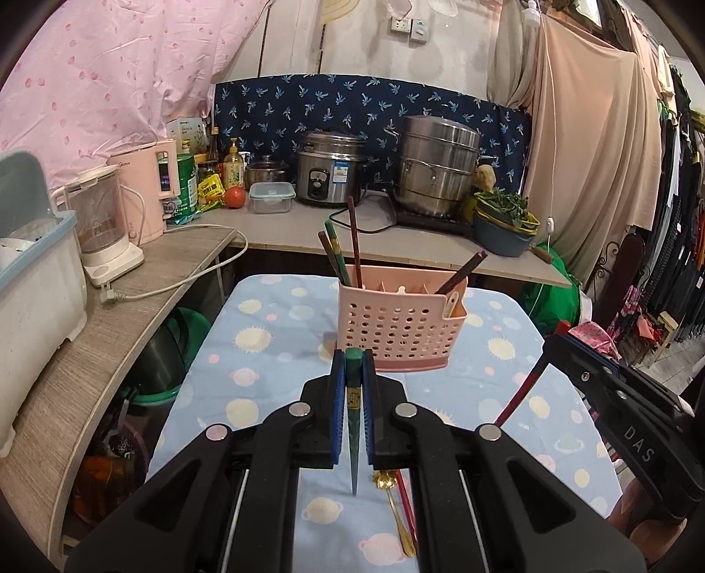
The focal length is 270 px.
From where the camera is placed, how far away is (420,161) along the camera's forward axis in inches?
29.52

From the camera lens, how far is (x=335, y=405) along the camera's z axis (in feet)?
0.264

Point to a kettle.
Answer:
(99, 221)

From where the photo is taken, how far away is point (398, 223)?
0.862 m

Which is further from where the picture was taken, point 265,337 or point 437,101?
point 437,101

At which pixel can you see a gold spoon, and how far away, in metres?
(395, 507), 0.226 metres

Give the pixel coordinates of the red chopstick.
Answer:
[520, 392]

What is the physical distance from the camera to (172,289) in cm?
40.0

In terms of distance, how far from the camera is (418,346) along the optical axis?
1.250ft

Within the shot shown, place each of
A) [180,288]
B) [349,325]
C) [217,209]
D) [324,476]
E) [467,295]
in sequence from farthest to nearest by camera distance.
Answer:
[217,209]
[467,295]
[180,288]
[349,325]
[324,476]

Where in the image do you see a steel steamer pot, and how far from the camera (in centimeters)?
[436, 165], 73.3 centimeters

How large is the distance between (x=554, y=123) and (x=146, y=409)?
1.683 meters

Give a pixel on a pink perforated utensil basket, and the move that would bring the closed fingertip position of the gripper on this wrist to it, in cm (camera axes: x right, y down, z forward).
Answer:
(399,329), offset (6.3, 2.3, 22.9)

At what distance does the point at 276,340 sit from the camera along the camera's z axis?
1.435 feet

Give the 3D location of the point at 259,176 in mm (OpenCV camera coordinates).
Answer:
(-375, -438, 974)

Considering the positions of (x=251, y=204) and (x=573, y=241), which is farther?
(x=573, y=241)

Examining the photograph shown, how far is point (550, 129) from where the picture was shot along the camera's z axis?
2.578 feet

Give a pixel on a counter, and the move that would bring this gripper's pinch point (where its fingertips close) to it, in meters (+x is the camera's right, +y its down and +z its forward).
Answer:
(282, 229), offset (-0.197, -0.191, 0.598)

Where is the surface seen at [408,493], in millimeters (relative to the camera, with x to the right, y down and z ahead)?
(63, 239, 240)

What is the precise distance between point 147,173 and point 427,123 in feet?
2.576

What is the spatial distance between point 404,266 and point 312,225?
0.298 m

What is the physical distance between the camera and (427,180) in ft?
2.532

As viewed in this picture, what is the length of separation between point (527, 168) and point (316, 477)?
1.314 m
